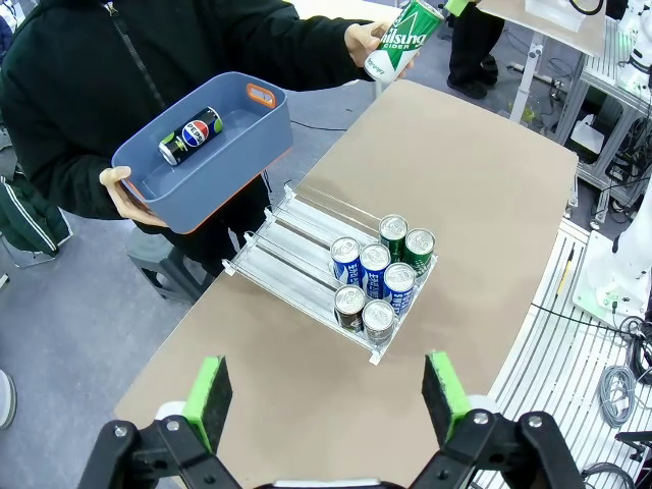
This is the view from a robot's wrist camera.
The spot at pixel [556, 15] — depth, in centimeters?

117.9 centimeters

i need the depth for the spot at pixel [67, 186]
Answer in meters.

0.561 meters

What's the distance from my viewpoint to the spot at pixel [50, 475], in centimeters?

128.2 centimeters

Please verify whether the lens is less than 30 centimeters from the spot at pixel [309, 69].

no

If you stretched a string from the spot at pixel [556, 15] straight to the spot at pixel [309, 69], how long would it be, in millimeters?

1395 millimeters

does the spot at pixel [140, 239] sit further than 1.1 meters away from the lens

yes

